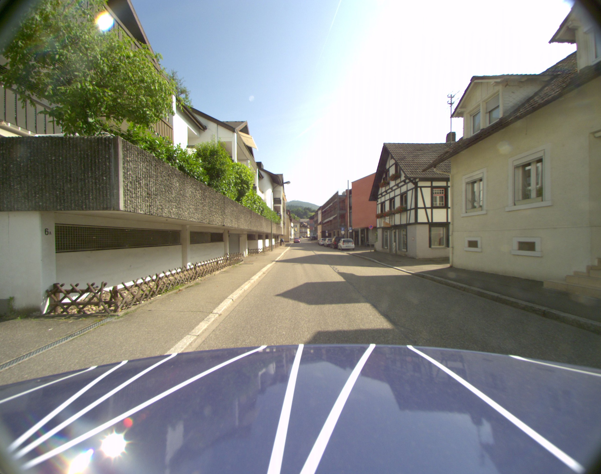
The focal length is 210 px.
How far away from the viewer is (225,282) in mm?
7562

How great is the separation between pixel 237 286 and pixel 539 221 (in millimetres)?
9553

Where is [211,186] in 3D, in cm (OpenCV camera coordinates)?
(-330, -194, 770)

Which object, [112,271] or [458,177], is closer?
[112,271]

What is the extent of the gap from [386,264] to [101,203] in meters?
13.3

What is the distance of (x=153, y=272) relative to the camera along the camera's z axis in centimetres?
716

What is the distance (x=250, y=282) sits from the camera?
25.7 ft

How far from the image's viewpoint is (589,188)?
5.25 meters

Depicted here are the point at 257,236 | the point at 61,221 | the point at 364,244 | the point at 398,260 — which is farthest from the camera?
the point at 364,244

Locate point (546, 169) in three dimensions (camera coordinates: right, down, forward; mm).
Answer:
(7147, -2053, 6159)

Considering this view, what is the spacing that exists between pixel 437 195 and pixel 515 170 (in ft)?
23.5

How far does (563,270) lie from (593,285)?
68 centimetres

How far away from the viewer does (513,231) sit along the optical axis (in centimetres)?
712

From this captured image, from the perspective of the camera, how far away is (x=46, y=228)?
13.0 feet

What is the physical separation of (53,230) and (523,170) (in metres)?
12.9

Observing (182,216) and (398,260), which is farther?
(398,260)

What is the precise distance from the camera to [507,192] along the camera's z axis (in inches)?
289

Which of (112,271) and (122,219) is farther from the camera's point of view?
(112,271)

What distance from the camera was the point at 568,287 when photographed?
5436 millimetres

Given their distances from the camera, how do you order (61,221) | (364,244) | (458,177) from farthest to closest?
(364,244)
(458,177)
(61,221)

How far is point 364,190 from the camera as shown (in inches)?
1252

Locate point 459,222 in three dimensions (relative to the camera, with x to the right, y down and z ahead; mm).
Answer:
(7251, -768, 9692)

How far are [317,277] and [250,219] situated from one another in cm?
702
